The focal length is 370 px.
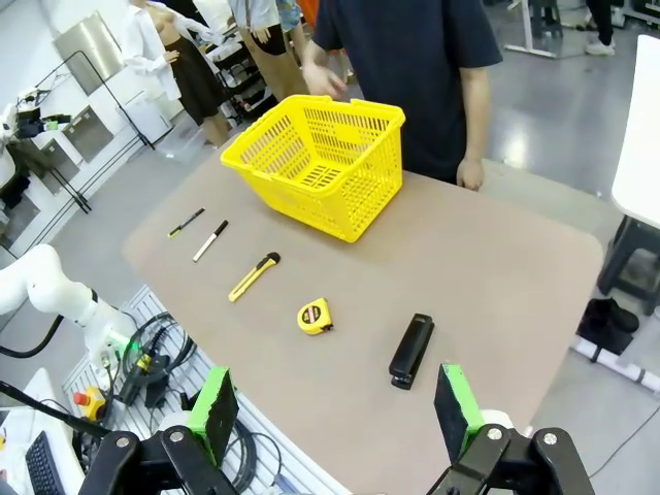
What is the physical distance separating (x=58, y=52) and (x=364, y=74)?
381.2cm

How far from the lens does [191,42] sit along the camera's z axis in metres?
2.087

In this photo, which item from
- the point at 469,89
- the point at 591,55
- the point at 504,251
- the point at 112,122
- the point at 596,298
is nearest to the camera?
the point at 504,251

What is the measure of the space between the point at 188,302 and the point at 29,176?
3703 millimetres

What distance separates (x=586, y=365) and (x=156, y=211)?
1695 millimetres

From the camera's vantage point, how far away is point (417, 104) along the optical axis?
2.819ft

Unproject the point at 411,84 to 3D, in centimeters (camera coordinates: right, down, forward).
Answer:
(19.6, -41.6, 82.2)

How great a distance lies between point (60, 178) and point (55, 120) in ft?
10.716

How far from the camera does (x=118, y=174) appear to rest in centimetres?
376.7

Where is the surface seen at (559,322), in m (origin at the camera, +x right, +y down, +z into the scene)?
(0.369, 0.105, 0.521)

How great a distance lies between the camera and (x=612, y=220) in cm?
156.5

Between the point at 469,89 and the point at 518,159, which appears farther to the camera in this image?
the point at 518,159

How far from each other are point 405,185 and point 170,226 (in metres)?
0.693

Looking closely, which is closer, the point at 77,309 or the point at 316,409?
the point at 316,409

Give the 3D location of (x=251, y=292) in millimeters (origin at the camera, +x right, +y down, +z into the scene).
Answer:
(-169, 75, 782)

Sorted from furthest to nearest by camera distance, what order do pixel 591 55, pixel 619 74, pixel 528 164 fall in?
1. pixel 591 55
2. pixel 619 74
3. pixel 528 164

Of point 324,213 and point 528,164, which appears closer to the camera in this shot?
point 324,213

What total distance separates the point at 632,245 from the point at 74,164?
4.671 metres

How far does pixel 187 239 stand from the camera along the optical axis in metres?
0.981

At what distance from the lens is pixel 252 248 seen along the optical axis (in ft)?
2.835

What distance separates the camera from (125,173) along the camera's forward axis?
3.708 m

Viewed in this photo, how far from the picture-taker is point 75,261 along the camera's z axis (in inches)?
117.36

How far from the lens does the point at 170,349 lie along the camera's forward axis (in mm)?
954
